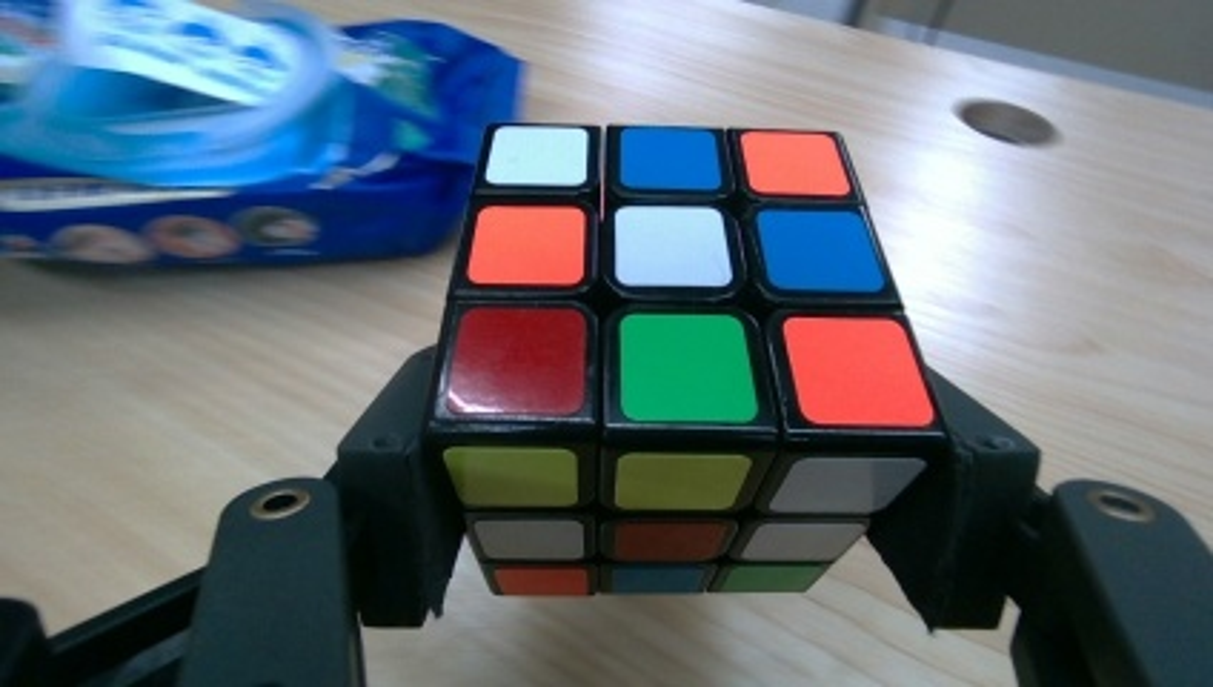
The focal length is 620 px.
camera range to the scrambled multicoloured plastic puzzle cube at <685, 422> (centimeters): 7
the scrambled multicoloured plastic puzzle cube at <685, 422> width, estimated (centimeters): 6
